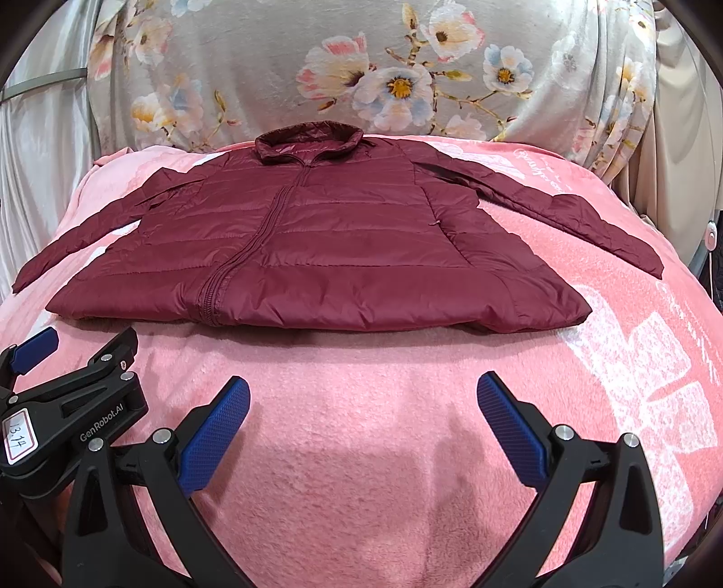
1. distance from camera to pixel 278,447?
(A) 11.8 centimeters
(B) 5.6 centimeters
A
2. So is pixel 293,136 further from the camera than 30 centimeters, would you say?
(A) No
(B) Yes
B
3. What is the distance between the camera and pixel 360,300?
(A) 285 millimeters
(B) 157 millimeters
B
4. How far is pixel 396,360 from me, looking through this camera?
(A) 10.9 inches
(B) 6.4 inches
B
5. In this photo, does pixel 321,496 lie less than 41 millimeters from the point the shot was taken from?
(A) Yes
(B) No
B
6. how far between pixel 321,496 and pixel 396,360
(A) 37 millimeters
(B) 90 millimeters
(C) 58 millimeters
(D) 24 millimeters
B
